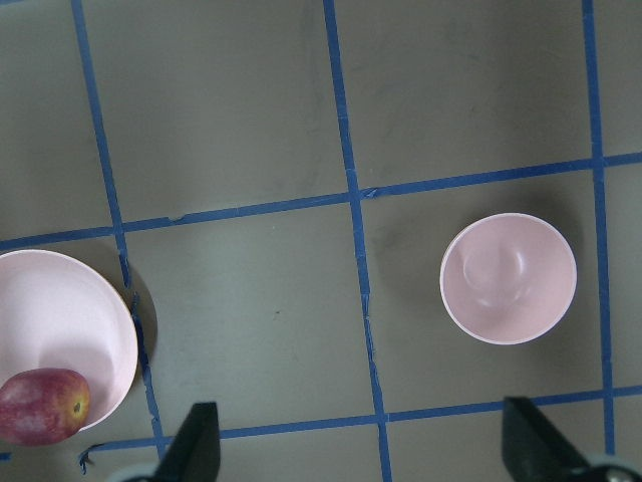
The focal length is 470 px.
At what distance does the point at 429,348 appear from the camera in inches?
18.81

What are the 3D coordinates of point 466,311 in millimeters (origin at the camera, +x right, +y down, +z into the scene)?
(137, 66, 442)

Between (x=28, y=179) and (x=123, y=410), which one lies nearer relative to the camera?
(x=28, y=179)

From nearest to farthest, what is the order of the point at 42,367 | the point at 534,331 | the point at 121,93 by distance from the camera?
the point at 534,331
the point at 121,93
the point at 42,367

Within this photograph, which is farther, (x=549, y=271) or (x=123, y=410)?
(x=123, y=410)

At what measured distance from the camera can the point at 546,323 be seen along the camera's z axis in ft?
1.367

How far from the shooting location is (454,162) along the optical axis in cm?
44.7

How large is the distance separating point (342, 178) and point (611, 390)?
13.81 inches

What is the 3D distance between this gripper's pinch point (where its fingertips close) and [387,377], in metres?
0.339

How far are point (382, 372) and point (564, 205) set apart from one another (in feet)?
0.799

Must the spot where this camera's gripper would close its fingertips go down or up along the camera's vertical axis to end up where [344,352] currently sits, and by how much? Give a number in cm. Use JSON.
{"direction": "down", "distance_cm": 5.6}

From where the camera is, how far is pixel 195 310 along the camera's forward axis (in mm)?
481

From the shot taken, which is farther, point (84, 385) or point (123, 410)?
point (123, 410)

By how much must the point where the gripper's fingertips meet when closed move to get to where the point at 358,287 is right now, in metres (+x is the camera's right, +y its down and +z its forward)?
(0.024, -0.012, 0.310)

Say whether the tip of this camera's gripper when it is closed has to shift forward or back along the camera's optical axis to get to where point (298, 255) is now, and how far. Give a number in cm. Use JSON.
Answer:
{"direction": "forward", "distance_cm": 30.7}

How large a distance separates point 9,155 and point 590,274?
590 millimetres

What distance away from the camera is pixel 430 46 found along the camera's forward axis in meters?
0.431

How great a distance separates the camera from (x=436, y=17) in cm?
42.6

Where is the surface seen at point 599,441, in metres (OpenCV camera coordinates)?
(0.290, 0.208, 0.485)

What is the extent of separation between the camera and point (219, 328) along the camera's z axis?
0.483m

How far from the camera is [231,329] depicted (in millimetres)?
482

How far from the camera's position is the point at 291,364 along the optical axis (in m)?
0.486

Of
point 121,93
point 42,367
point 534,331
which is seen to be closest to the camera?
point 534,331

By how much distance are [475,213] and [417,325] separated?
0.415 ft

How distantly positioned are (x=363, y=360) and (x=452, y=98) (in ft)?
0.896

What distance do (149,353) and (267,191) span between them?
0.699 ft

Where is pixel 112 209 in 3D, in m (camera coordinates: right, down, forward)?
(-0.211, -0.034, 0.468)
